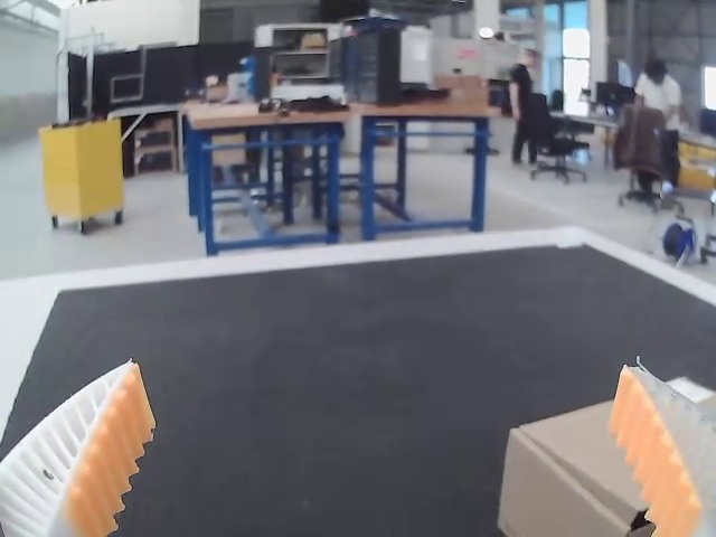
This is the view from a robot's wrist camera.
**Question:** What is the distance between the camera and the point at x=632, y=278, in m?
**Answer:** 0.99 m

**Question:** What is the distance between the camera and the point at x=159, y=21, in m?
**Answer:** 5.93 m

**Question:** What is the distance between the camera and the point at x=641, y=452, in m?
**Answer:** 0.11 m

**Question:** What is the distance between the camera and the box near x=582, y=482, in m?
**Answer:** 0.33 m

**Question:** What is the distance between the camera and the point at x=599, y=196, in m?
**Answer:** 5.33 m

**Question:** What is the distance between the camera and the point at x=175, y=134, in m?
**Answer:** 5.80 m

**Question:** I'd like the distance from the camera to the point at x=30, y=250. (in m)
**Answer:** 3.41 m

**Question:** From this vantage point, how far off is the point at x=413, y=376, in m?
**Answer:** 0.65 m

